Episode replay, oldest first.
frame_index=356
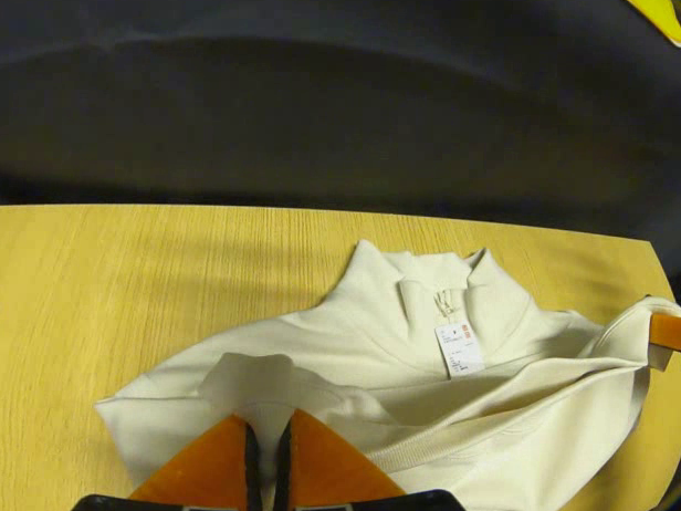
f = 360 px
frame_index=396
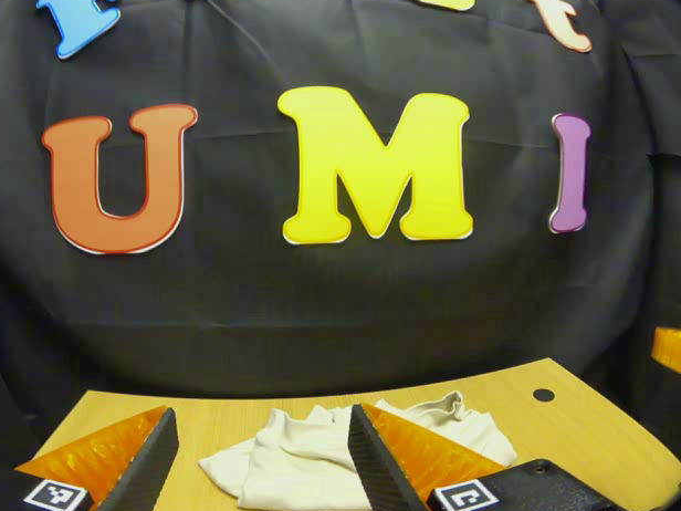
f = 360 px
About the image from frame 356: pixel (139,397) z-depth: 19 cm.
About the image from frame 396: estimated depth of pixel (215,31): 52 cm.
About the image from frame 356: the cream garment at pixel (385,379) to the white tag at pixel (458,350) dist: 7 cm.
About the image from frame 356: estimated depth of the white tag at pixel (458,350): 27 cm.
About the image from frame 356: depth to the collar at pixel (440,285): 31 cm.
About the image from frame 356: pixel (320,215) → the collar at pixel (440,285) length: 14 cm.
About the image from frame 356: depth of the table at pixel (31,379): 18 cm.
